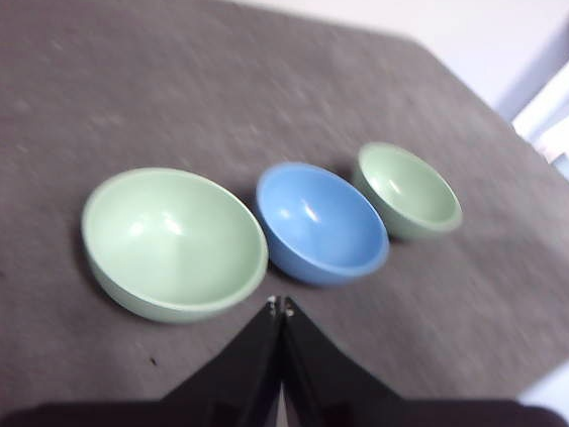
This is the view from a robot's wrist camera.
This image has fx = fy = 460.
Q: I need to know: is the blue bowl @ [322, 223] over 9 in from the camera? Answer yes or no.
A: Yes.
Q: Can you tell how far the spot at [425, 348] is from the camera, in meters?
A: About 0.450 m.
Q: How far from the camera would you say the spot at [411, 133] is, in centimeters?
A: About 78.5 cm.
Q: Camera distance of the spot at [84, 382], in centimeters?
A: About 29.8 cm.
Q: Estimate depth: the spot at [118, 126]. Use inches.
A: About 19.0 in.
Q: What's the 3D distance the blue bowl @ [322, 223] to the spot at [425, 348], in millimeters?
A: About 161 mm.
